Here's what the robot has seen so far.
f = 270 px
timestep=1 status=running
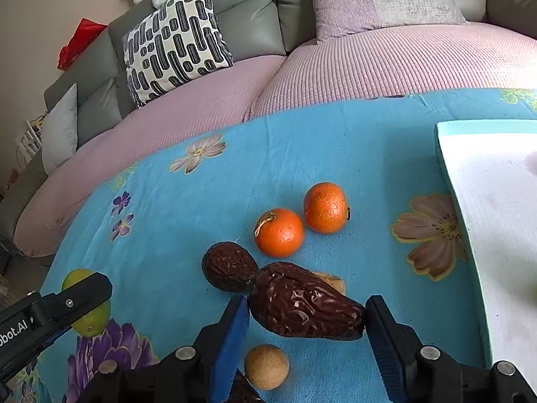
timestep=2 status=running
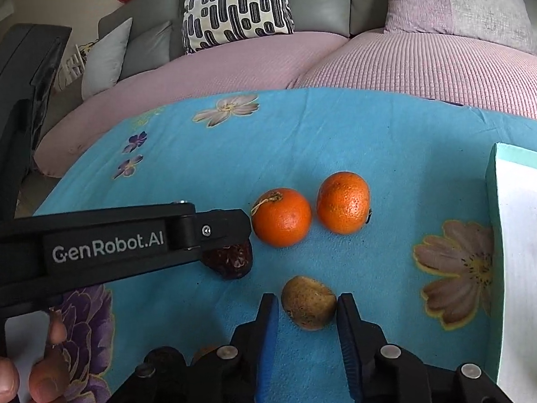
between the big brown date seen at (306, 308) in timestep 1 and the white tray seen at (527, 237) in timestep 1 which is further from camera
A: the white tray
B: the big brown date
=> A: the white tray
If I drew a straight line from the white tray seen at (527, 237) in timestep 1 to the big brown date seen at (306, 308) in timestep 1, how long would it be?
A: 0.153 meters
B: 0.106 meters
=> A: 0.153 meters
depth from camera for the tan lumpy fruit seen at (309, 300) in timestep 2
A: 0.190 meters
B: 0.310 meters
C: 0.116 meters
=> C: 0.116 meters
